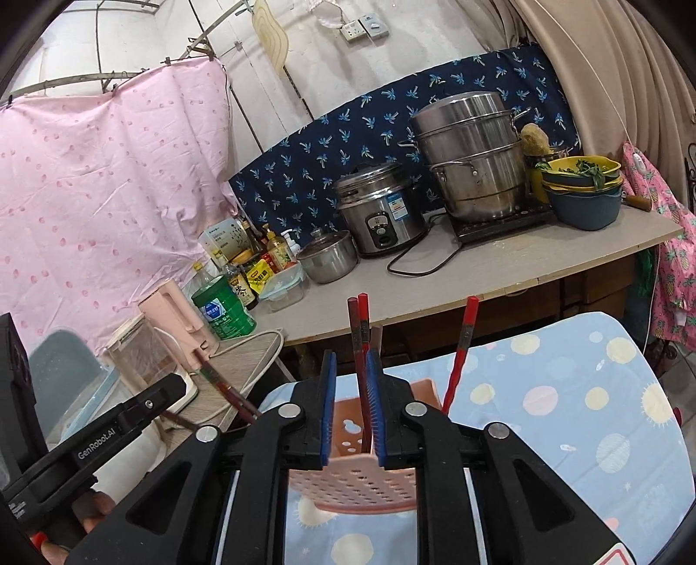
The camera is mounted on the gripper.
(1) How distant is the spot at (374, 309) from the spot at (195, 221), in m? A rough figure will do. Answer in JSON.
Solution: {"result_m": 0.82}
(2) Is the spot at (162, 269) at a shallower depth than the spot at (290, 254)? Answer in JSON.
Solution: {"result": true}
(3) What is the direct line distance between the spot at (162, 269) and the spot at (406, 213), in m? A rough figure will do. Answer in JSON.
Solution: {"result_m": 0.79}
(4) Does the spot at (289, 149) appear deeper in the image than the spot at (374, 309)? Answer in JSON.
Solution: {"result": true}
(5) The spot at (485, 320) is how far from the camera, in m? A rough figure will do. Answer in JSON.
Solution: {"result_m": 0.57}
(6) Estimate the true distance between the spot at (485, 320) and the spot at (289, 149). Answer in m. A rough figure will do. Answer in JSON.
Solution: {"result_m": 0.93}
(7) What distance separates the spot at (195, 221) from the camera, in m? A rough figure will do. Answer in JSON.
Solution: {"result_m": 0.93}
